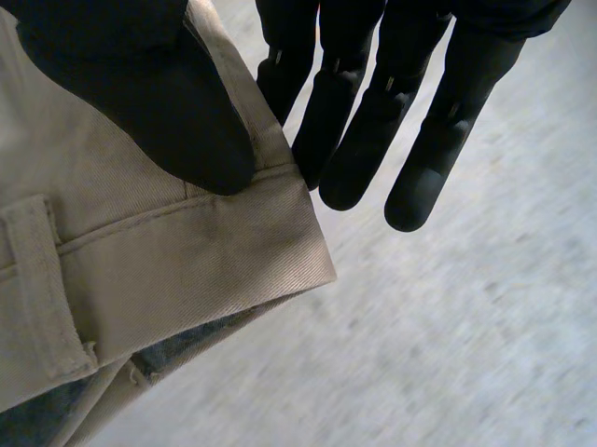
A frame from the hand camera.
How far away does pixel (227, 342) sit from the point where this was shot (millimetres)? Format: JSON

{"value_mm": 508}

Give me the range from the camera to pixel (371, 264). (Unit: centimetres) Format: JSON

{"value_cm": 59.2}

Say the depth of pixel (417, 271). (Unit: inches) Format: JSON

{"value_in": 23.9}

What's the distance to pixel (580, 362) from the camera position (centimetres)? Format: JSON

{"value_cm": 61.4}

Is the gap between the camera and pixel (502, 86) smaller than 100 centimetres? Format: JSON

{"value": true}

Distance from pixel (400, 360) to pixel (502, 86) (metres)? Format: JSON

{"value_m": 0.625}

